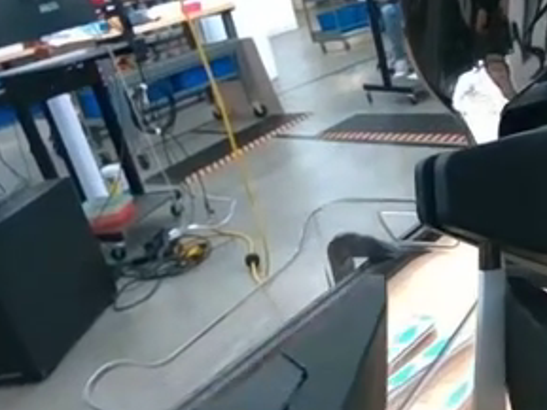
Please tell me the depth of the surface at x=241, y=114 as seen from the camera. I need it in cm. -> 539.5 centimetres
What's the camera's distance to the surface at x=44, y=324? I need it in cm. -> 241.8 centimetres
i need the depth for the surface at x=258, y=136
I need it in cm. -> 482.8 centimetres
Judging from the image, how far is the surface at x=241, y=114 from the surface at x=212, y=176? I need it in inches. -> 53.8 inches
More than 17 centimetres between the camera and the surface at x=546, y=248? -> No
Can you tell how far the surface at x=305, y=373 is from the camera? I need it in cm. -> 7.0 centimetres
